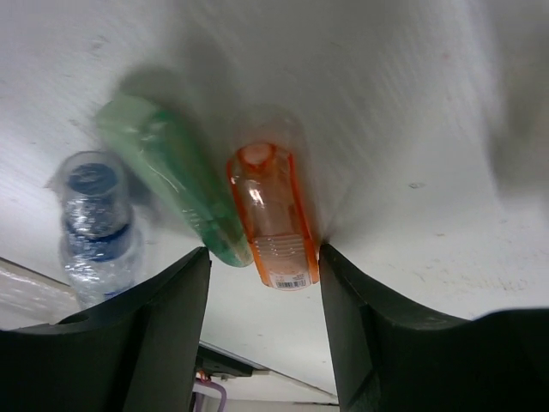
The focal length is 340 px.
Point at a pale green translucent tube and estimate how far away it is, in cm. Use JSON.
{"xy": [147, 135], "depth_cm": 8.9}
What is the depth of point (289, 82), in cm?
8.4
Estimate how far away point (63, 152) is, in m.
0.119
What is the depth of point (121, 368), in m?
0.064
